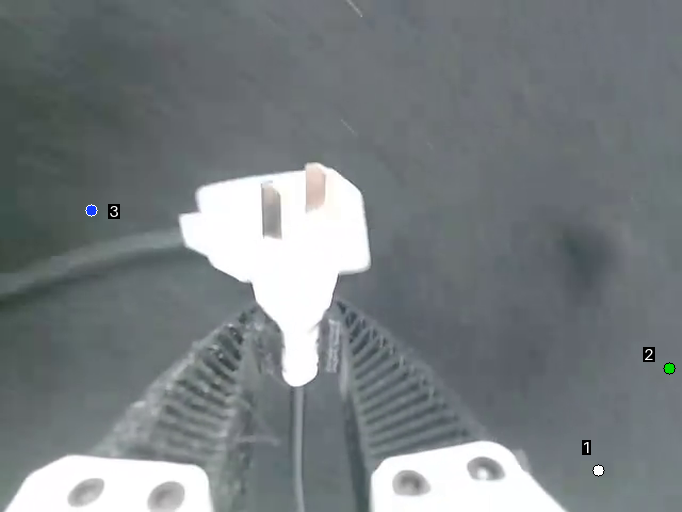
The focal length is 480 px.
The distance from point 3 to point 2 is 25.4 cm.
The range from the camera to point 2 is 22.2 cm.
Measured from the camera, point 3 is 17.0 cm away.
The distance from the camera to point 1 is 21.4 cm.
